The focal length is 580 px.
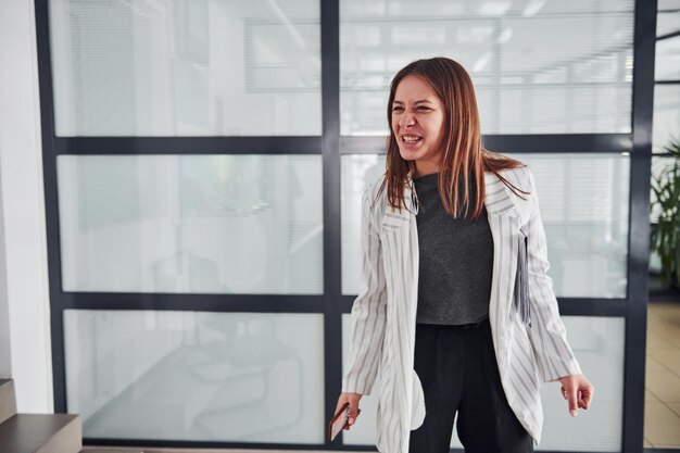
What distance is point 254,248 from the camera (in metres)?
2.62

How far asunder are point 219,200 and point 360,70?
0.84 meters

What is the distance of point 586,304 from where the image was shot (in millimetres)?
2518

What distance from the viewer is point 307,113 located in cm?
254

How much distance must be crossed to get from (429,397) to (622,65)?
1.76 meters

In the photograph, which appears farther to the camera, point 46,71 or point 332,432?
point 46,71

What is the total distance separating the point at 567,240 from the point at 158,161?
72.1 inches

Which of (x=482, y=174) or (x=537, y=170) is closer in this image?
(x=482, y=174)

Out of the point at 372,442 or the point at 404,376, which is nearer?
the point at 404,376

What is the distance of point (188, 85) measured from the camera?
2.57 meters

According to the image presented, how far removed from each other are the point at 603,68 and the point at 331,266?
1.42m

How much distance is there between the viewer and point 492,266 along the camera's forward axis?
56.7 inches

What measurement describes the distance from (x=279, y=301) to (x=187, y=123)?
89cm

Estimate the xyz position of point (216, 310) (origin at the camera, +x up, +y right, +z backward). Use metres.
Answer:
(-0.38, -0.56, -2.65)

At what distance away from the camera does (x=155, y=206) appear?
8.64 ft

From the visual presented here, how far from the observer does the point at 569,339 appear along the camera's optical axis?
2.55 meters

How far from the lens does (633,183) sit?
245 centimetres

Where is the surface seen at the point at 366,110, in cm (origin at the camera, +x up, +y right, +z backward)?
(50, 11, -253)

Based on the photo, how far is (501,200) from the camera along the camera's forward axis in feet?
4.74

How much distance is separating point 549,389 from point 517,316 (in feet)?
4.32

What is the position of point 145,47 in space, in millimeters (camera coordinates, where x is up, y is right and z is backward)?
(789, -858, -2574)
